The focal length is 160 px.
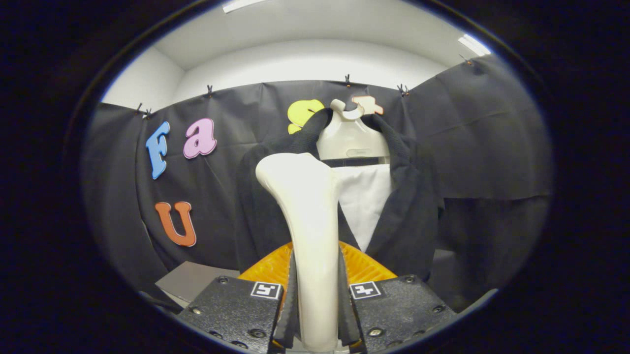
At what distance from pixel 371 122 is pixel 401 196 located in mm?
173

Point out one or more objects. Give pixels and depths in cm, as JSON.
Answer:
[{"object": "dark jacket", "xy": [408, 216], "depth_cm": 23.5}]

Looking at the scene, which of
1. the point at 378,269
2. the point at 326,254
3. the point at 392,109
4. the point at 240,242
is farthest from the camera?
the point at 392,109

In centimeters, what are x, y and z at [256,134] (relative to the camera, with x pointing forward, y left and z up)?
(62.7, 27.3, 22.1)

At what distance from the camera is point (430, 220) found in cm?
24.3

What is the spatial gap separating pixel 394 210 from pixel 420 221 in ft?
0.249

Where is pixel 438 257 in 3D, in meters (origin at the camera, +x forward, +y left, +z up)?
(0.622, -0.714, -0.539)

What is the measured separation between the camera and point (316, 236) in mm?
112

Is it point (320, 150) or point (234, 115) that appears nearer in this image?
point (320, 150)

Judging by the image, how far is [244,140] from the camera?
0.613 m

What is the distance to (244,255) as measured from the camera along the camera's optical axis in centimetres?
20.2

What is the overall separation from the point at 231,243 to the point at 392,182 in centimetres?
70.8

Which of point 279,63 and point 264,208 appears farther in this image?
point 279,63

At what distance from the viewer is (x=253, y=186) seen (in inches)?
8.71

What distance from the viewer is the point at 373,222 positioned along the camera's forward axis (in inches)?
9.08

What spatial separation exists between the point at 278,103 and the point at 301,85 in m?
0.186

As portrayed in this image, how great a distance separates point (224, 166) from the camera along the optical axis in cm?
58.9

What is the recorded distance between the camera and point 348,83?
764 millimetres
